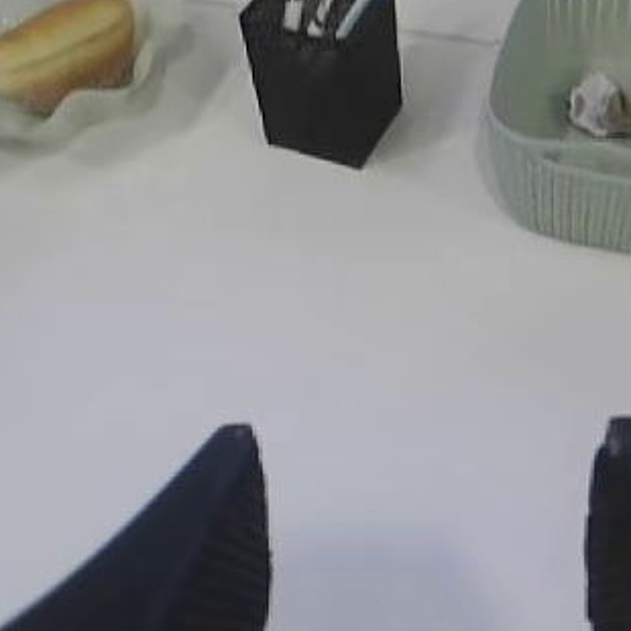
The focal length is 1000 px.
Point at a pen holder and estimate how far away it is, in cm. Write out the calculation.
Pixel: (328, 90)
Edges: (252, 72), (399, 61)
Apparent span = √((399 − 252)² + (72 − 61)²) = 147 px
Actual span ≈ 9.6 cm
Distance = focal length × actual span ÷ apparent span = 1000 × 9.6 ÷ 147 = 65.3 cm
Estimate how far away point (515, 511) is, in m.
0.50
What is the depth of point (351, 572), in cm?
48.1
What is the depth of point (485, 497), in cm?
50.3
